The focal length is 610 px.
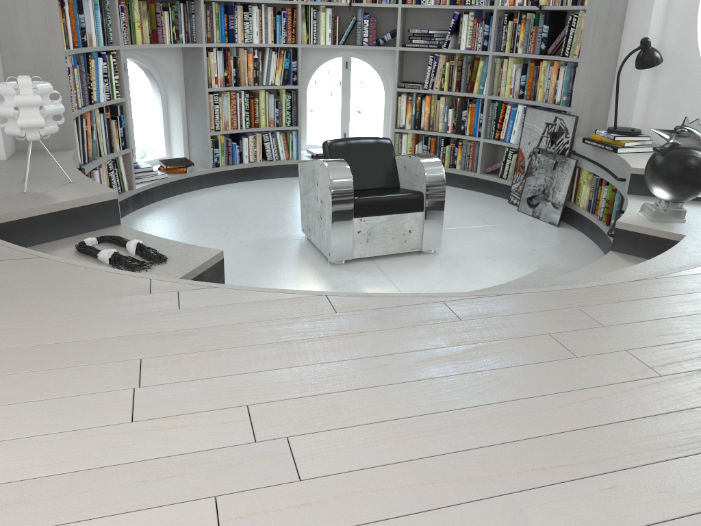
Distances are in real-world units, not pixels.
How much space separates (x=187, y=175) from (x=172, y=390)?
14.1ft

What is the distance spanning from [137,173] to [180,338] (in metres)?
3.85

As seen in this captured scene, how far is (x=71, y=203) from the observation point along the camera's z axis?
280 cm

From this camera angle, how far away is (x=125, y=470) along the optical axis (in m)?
1.15

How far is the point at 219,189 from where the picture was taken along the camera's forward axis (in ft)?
18.5

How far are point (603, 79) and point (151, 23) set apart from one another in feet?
11.9

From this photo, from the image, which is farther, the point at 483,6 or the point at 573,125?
the point at 483,6

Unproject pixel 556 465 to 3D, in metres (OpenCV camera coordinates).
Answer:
(0.41, 0.44, 1.20)

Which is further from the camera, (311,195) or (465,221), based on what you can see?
(465,221)

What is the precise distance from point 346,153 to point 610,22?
2.29 m

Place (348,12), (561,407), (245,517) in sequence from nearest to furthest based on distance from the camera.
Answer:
(245,517) < (561,407) < (348,12)

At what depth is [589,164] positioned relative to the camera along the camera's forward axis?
4630 millimetres

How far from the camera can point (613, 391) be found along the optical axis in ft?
4.76

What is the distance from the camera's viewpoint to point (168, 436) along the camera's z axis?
1.25 meters

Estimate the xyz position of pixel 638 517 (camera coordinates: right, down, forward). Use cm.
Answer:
(51, 48, 108)

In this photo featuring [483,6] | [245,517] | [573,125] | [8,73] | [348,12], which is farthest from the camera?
[348,12]

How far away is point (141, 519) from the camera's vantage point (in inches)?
41.0

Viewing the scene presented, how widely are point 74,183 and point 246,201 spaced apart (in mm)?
2266

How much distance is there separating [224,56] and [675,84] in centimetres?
368

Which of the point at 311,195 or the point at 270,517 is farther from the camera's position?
the point at 311,195

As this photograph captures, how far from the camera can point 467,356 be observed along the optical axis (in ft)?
5.20

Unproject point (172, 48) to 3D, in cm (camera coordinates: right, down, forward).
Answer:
(-160, -176, 543)

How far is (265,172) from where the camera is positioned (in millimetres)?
6017
